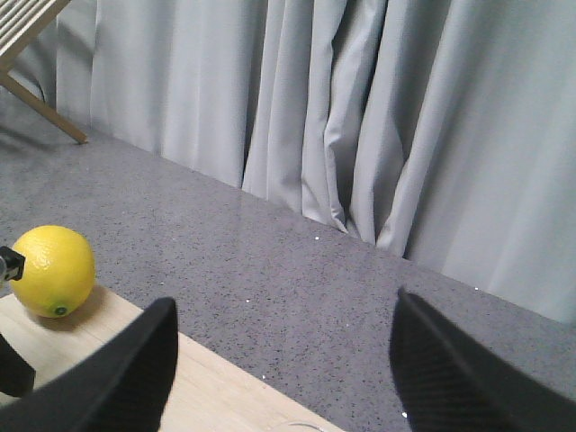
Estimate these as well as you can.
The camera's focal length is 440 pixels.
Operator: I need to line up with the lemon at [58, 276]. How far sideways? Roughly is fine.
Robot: 18 cm to the left.
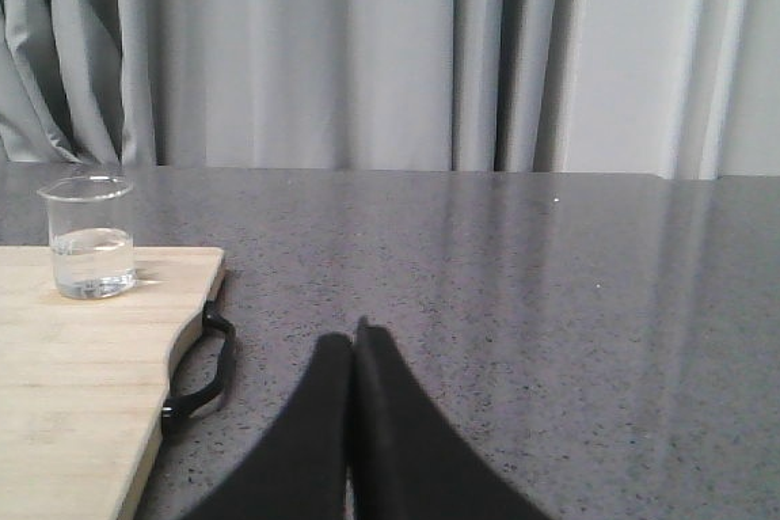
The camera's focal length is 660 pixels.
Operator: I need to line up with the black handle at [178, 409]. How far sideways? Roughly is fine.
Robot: 8 cm to the left.
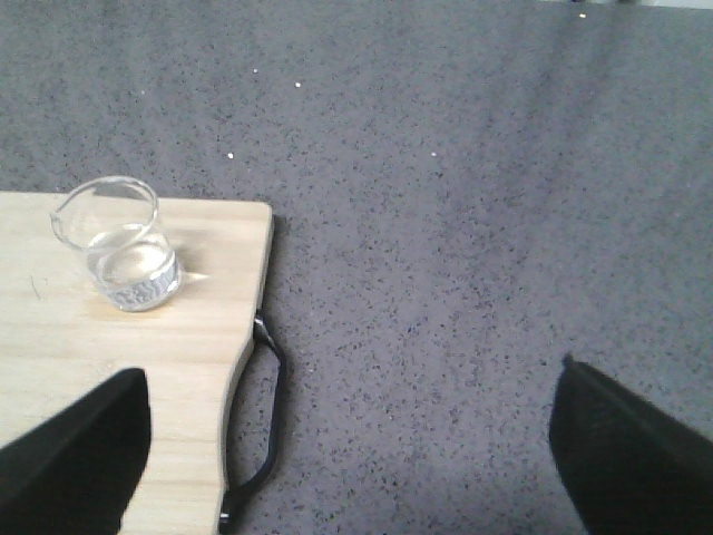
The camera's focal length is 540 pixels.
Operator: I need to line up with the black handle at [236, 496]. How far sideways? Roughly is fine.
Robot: 6 cm to the left.
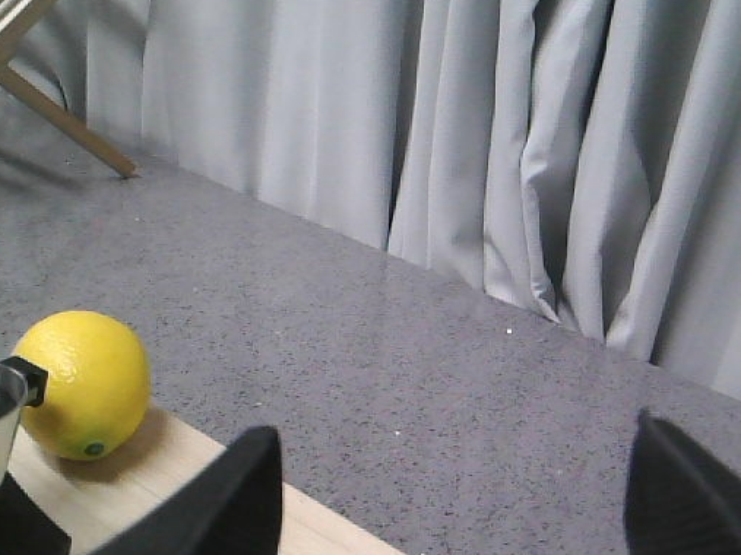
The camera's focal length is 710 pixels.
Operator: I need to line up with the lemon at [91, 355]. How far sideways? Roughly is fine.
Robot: 18 cm to the left.
